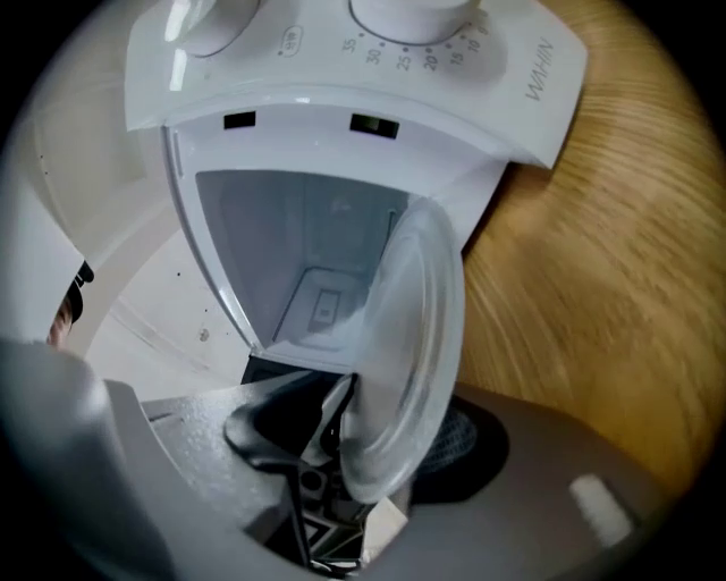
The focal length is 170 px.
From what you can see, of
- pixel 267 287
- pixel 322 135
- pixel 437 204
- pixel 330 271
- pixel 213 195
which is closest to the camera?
pixel 322 135

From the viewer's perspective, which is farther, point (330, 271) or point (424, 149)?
point (330, 271)

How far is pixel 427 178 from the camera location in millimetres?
86

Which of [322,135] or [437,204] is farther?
[437,204]

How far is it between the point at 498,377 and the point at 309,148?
0.576 ft

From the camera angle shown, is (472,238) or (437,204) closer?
(437,204)

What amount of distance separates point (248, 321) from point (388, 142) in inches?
8.15

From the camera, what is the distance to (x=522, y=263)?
0.079 meters

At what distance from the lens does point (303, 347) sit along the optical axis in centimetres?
30.3

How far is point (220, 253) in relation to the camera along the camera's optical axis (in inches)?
4.91

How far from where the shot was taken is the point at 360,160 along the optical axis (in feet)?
0.270

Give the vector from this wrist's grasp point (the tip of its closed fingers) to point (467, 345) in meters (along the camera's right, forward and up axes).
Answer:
(0.090, 0.014, 0.007)

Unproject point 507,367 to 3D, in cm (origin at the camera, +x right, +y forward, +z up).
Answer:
(8.5, 7.8, -4.7)

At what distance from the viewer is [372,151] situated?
0.078 metres

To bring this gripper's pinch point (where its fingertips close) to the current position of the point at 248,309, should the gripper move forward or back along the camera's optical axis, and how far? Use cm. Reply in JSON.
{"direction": "forward", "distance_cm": 6.2}

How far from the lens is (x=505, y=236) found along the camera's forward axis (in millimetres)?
94

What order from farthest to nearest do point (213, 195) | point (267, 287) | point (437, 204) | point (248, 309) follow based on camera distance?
1. point (267, 287)
2. point (248, 309)
3. point (213, 195)
4. point (437, 204)

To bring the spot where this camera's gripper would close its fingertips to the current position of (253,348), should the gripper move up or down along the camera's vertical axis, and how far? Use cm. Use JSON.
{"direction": "down", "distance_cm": 5.3}

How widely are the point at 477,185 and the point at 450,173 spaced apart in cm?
1.9

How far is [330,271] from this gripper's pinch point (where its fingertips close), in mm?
368

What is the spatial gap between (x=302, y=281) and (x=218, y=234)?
277mm

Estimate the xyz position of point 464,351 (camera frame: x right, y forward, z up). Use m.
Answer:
(0.082, 0.123, -0.051)

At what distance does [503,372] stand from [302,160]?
0.173m

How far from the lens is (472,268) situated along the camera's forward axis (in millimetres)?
129

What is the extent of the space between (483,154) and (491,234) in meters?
0.058

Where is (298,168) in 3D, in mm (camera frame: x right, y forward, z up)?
(-38, 86, 71)

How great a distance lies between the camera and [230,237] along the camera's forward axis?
141 mm
